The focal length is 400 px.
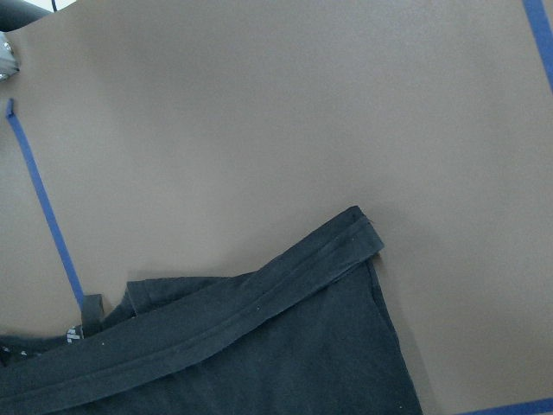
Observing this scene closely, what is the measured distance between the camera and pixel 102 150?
13.15 inches

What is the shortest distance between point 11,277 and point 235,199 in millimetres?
238

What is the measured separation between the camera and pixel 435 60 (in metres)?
0.26

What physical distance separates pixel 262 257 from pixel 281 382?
9.7 cm

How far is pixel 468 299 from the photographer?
0.894 ft

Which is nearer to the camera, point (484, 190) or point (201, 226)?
point (484, 190)

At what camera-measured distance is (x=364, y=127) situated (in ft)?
0.91

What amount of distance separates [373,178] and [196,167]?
0.444 feet

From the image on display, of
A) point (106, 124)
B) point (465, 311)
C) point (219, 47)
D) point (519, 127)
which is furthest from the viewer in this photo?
point (106, 124)

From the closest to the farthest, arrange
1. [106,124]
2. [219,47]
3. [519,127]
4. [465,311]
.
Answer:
[519,127], [465,311], [219,47], [106,124]

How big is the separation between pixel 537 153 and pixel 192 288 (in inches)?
10.37

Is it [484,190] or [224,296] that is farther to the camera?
[224,296]

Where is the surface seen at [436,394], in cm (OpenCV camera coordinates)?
(11.4, 13.5, 28.5)

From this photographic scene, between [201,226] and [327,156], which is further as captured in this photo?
[201,226]

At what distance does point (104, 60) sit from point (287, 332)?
0.856 feet

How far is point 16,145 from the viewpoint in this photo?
35.7cm

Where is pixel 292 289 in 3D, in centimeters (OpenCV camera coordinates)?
(1.1, 6.2, 29.9)

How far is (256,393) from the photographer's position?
31.2 centimetres

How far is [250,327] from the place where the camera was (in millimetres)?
311

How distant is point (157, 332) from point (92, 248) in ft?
0.30

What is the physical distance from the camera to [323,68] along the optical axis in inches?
11.06

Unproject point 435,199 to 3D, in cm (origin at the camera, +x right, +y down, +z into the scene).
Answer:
(10.7, -0.5, 27.1)

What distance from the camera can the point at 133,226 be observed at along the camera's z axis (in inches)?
13.15
